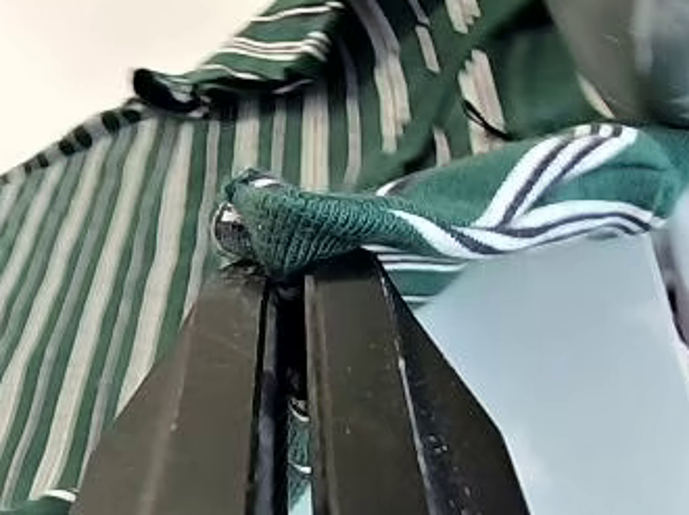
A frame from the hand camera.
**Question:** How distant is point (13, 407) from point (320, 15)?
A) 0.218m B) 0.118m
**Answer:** A) 0.218m

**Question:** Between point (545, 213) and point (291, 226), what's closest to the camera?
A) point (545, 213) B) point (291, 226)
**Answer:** B) point (291, 226)

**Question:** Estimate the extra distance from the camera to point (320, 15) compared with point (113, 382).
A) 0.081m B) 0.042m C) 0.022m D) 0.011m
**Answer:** B) 0.042m

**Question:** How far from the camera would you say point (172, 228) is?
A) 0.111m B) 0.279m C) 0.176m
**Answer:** B) 0.279m

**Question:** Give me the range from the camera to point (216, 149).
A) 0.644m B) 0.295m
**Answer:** B) 0.295m

